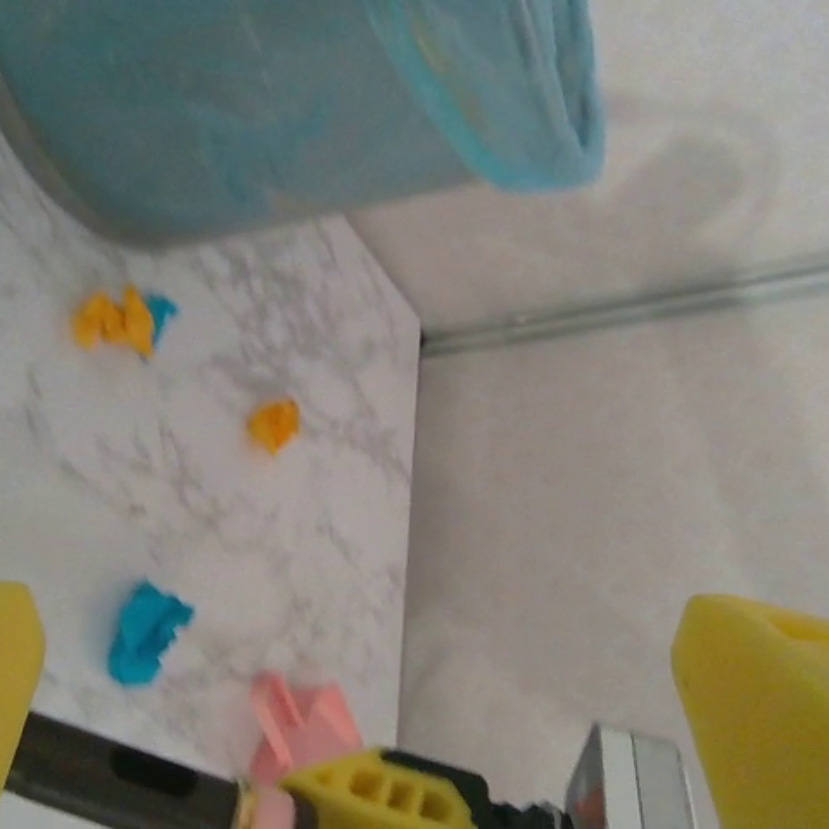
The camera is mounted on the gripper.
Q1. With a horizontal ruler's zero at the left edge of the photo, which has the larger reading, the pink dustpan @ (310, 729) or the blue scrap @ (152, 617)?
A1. The pink dustpan.

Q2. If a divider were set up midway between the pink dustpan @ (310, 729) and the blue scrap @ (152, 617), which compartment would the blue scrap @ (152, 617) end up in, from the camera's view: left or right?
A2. Left.

